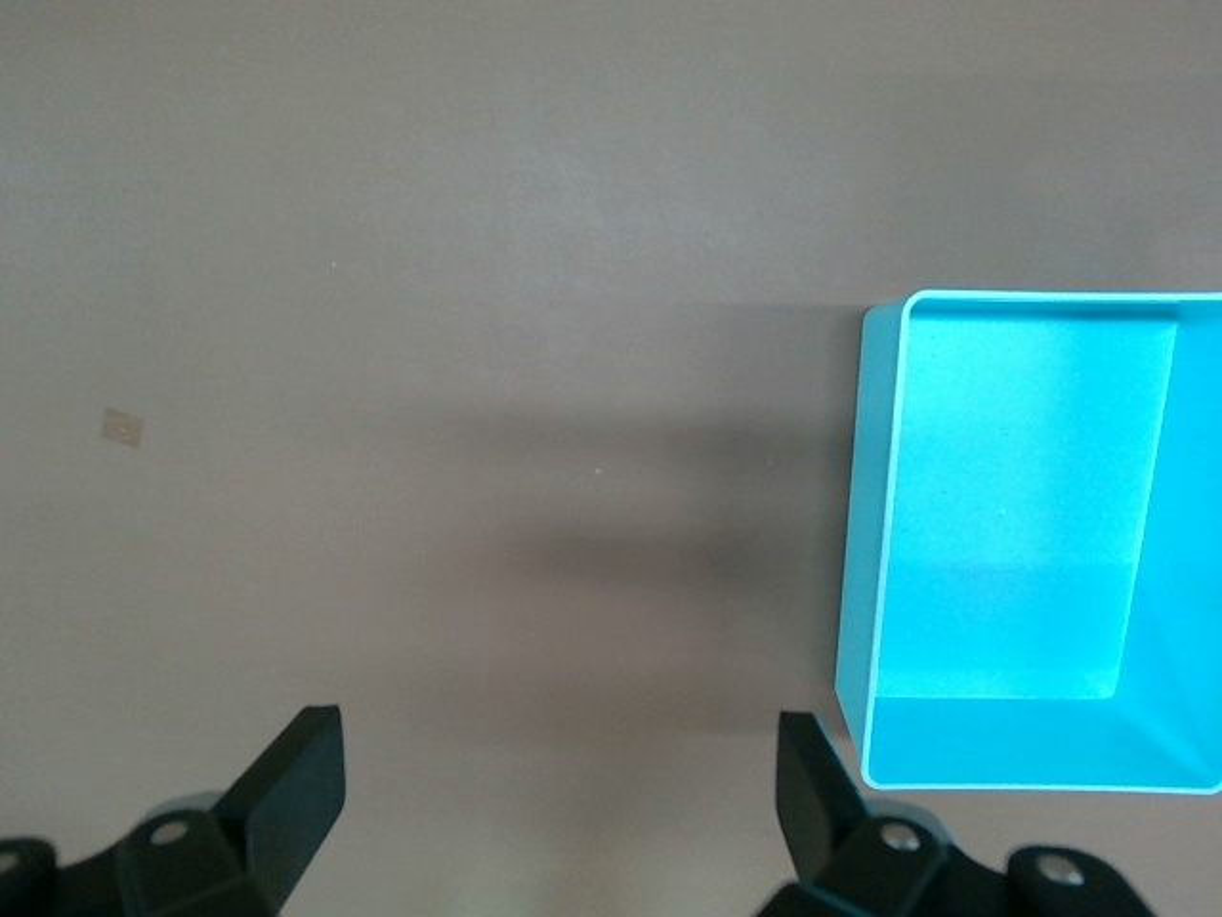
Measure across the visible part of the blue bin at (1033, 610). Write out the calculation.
Actual span ≈ 32.9 cm
Edge pixels: (1028, 788), (1034, 295)
Span in the image = sqrt((1034 - 1028)^2 + (788 - 295)^2) = 493 px
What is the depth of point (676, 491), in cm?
54.8
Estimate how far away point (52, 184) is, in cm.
51.2
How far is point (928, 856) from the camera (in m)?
0.100
